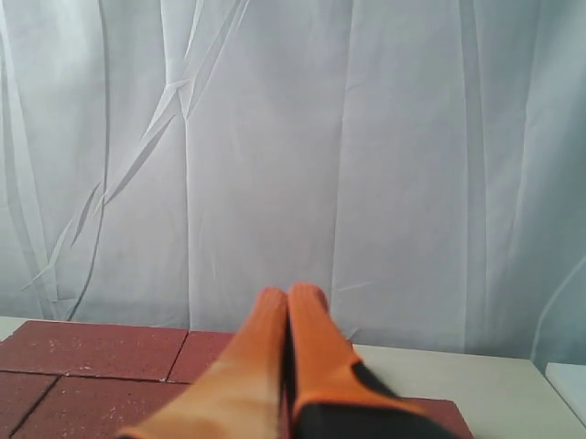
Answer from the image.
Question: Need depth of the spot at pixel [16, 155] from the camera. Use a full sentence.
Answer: The camera sees the spot at pixel [16, 155] at a depth of 76.3cm.

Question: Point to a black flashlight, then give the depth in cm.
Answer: I don't see any black flashlight in this image.

